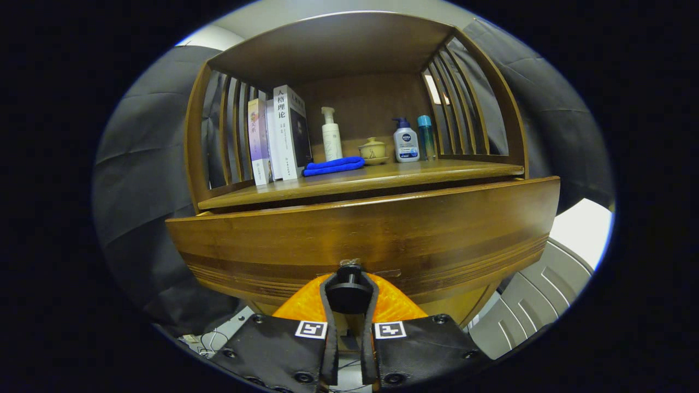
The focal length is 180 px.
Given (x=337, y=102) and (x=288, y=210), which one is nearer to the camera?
(x=288, y=210)

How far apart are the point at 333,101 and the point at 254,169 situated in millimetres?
350

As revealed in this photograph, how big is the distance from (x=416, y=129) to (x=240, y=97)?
0.532 metres

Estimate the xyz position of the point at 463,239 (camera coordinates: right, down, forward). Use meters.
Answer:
(0.098, 0.036, 0.135)

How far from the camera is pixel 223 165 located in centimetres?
30.0

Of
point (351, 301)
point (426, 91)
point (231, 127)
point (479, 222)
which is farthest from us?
point (426, 91)

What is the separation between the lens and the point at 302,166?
1.350ft

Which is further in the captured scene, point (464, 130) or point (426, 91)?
point (426, 91)

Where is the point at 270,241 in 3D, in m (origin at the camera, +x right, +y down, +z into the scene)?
(-0.074, 0.039, 0.144)

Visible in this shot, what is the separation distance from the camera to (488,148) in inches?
10.20

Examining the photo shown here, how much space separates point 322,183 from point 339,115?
0.393m

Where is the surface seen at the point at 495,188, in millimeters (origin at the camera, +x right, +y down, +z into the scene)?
(128, -16, 124)

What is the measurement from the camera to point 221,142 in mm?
283

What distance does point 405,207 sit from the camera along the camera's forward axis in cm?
13.1

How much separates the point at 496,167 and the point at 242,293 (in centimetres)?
39.0

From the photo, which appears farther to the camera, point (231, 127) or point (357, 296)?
point (231, 127)

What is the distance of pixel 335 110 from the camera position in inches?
19.14

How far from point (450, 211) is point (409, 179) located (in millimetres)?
76

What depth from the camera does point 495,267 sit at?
139 mm

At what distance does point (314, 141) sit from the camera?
51.1 cm

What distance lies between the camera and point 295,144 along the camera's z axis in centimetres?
37.0

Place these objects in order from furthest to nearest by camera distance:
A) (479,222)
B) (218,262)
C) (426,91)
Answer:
1. (426,91)
2. (218,262)
3. (479,222)

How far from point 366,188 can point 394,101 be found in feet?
1.507
